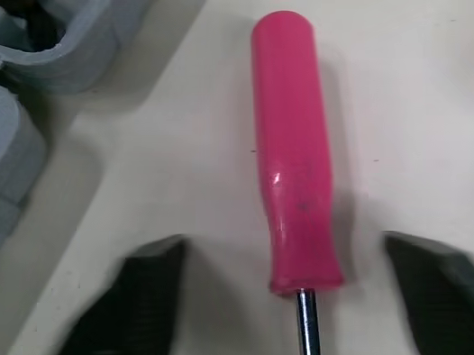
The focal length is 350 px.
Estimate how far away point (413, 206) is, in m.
0.10
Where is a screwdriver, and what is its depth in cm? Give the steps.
Position in the image: (294, 162)
Endpoints: (268, 225), (331, 218)
Size in pixels = sqrt((331 - 268)^2 + (225 - 218)^2) = 63 px
True size: about 1.7 cm
Depth = focal length * true size / size in pixels = 350 * 1.7 / 63 = 9.4 cm
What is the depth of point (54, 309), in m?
0.09
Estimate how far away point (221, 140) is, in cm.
10.8
